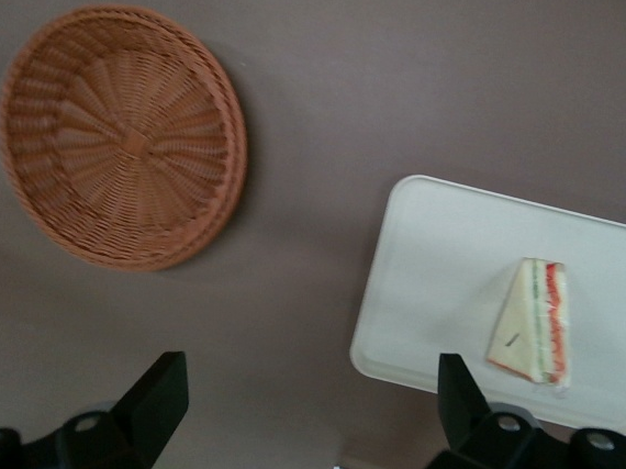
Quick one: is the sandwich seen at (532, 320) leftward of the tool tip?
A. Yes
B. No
B. No
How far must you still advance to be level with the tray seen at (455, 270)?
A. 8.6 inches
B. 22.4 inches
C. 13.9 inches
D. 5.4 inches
C. 13.9 inches
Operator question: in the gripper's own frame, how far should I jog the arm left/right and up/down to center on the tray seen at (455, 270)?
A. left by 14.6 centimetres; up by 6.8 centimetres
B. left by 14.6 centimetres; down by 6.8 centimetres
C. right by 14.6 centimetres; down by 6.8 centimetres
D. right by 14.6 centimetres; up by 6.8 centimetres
C. right by 14.6 centimetres; down by 6.8 centimetres
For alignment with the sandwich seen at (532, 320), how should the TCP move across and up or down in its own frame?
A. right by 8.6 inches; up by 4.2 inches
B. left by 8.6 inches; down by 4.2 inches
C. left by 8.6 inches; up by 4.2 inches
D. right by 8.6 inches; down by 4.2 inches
D. right by 8.6 inches; down by 4.2 inches
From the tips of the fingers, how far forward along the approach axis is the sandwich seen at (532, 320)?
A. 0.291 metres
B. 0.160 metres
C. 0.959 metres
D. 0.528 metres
A. 0.291 metres
